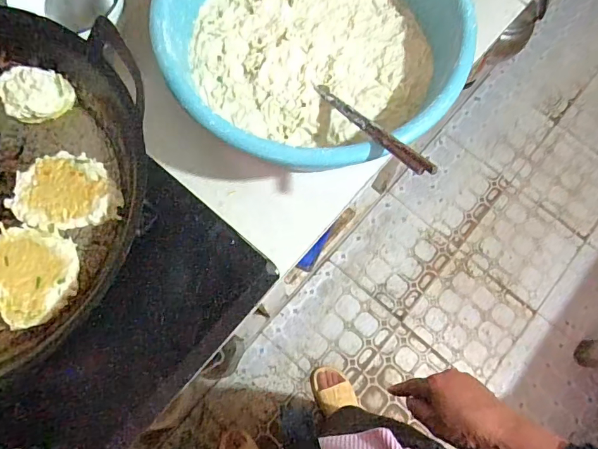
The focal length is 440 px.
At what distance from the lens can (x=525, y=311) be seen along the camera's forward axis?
1.263 meters

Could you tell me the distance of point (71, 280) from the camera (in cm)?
40.6

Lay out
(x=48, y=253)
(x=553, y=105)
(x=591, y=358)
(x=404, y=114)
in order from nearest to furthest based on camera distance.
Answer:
(x=48, y=253)
(x=404, y=114)
(x=591, y=358)
(x=553, y=105)

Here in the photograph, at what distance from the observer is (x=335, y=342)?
49.80 inches

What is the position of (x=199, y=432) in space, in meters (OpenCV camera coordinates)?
(-0.272, 0.567, 1.207)

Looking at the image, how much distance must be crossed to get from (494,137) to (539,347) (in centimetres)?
67.6

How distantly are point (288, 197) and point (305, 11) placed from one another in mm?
240

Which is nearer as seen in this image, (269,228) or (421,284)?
(269,228)

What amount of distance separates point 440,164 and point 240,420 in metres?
0.993

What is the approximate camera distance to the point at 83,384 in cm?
45.6

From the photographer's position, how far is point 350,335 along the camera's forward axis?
1270 millimetres

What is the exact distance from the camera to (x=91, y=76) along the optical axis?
1.435 ft

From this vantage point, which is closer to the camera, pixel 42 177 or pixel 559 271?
pixel 42 177

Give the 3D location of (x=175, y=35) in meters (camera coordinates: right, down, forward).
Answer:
(-0.138, -0.212, 0.499)

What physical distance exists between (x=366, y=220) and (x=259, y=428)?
0.665 metres

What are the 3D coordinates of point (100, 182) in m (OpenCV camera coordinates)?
(-0.189, -0.040, 0.426)

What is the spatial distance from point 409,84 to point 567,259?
106.1 cm

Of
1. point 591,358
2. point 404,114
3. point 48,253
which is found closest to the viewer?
point 48,253

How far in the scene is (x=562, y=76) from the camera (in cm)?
147.0

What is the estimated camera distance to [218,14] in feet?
1.855

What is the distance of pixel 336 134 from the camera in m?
0.521

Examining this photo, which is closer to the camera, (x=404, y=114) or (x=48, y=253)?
(x=48, y=253)

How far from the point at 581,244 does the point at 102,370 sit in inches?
53.91
